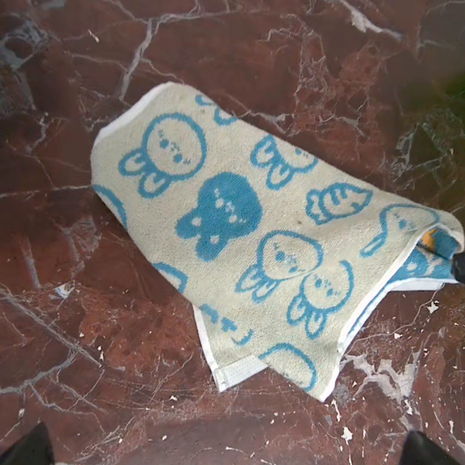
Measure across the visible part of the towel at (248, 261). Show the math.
Physical size: about 18.6 cm
Edges: (203, 354), (303, 150)
Size in pixels = sqrt((303 - 203)^2 + (354 - 150)^2) = 227 px
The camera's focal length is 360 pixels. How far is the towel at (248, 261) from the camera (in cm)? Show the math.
Distance = focal length * physical size / size in pixels = 360 * 18.6 / 227 = 29.5 cm
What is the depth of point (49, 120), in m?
0.283
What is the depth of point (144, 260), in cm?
28.2
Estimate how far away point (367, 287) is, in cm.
29.3
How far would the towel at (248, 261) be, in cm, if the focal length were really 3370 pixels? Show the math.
Distance = focal length * physical size / size in pixels = 3370 * 18.6 / 227 = 276.1 cm
